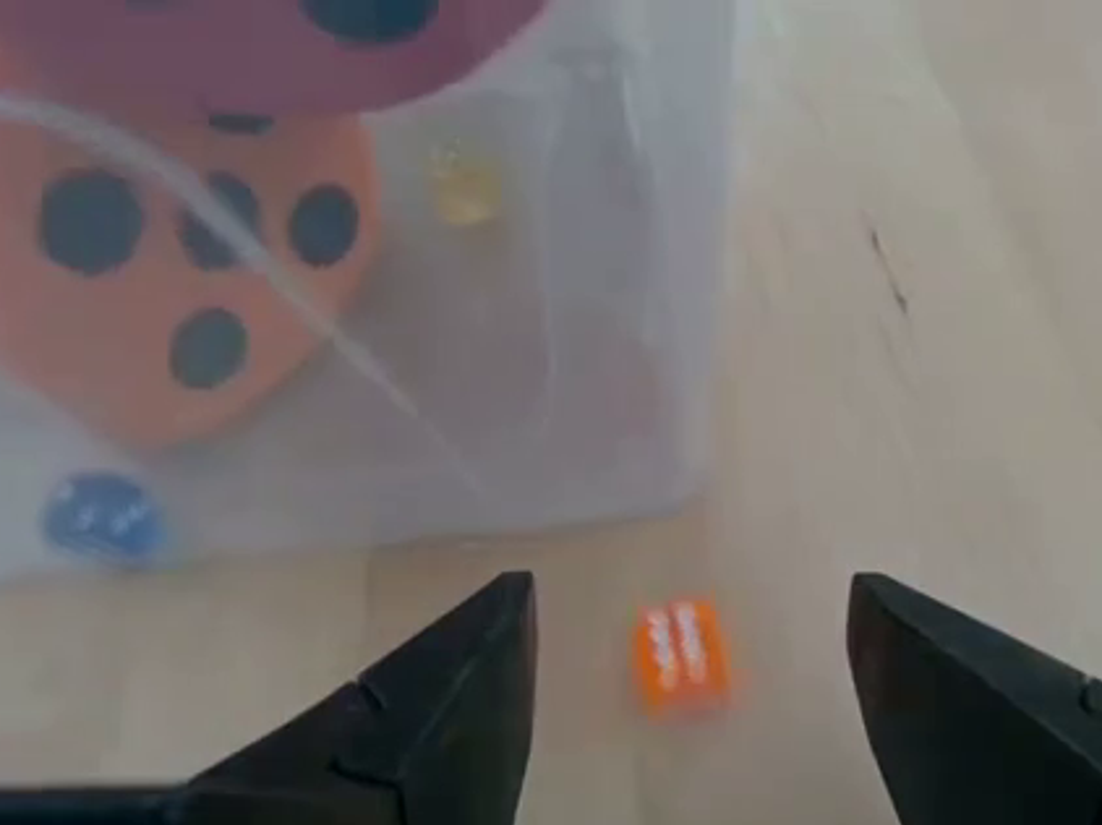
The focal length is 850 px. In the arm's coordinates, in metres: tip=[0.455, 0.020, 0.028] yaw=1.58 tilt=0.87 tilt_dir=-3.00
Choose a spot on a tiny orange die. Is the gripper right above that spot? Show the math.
Tiny orange die: pixel (680, 651)
Where the gripper would land: (724, 688)
Gap right in the picture ≈ -0.008 m
Gap up in the picture ≈ 0.006 m
Picture right, in the arm's axes = (cos(yaw), sin(yaw)) = (cos(1.58), sin(1.58)) = (-0.009, 1.000)
Picture up, in the arm's axes = (-sin(yaw), cos(yaw)) = (-1.000, -0.009)
Move = gap right * picture right + gap up * picture up = -0.008 * (-0.009, 1.000) + 0.006 * (-1.000, -0.009) = (-0.006, -0.008) m
Target = tip + move = (0.455, 0.020) + (-0.006, -0.008) = (0.449, 0.012) m
Distance to move = sqrt((-0.006)^2 + (-0.008)^2) = 0.010 m
Lined up (within 0.02 m)? 0.010 < 0.02, so yes
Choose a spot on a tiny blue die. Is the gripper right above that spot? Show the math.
Tiny blue die: pixel (100, 518)
Where the gripper would land: (724, 688)
Gap right in the picture ≈ -0.129 m
Gap up in the picture ≈ 0.040 m
Picture right, in the arm's axes = (cos(yaw), sin(yaw)) = (cos(1.58), sin(1.58)) = (-0.009, 1.000)
Picture up, in the arm's axes = (-sin(yaw), cos(yaw)) = (-1.000, -0.009)
Move = gap right * picture right + gap up * picture up = -0.129 * (-0.009, 1.000) + 0.040 * (-1.000, -0.009) = (-0.039, -0.129) m
Target = tip + move = (0.455, 0.020) + (-0.039, -0.129) = (0.416, -0.109) m
Distance to move = sqrt((-0.039)^2 + (-0.129)^2) = 0.135 m
Lined up (within 0.02 m)? 0.135 >= 0.02, so no
